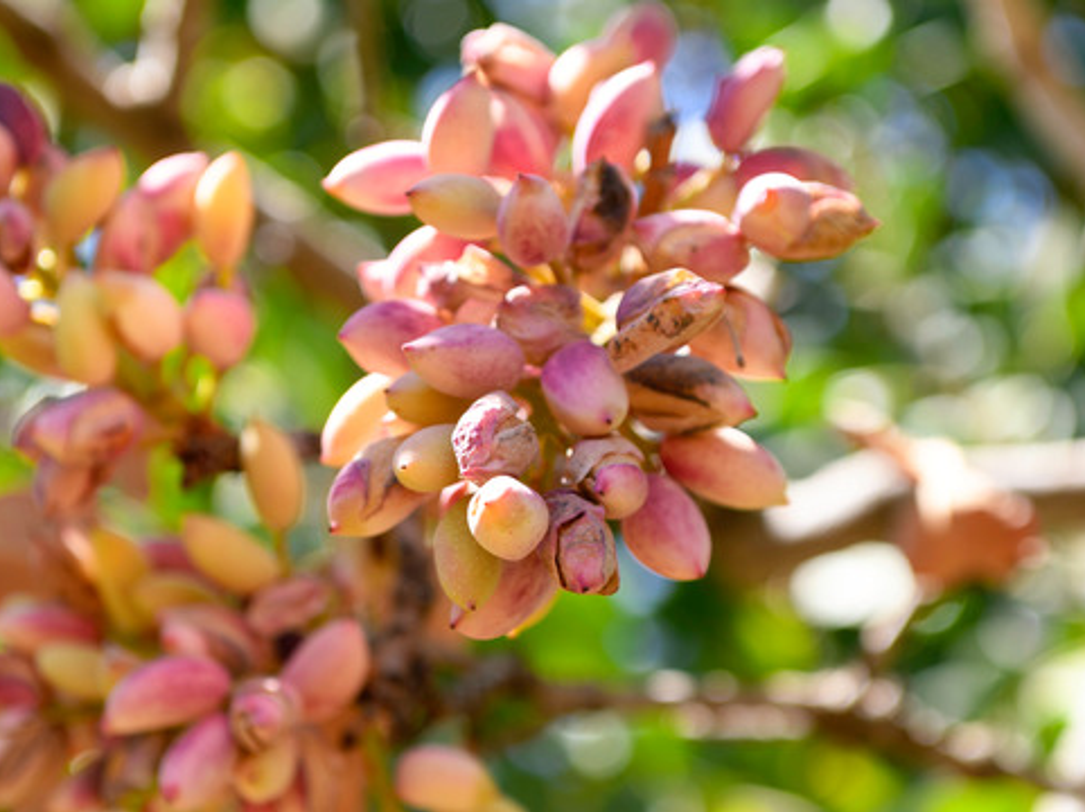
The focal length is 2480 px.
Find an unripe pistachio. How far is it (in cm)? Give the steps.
Location: (686, 395)
Edges: (625, 382), (752, 407)
Apparent size = √((752 − 625)² + (407 − 382)²) = 129 px
True size ≈ 2.1 cm
Distance = focal length × true size / apparent size = 2480 × 2.1 / 129 = 40.4 cm
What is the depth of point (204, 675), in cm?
45.2
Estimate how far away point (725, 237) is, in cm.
41.5
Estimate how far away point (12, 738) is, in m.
0.47
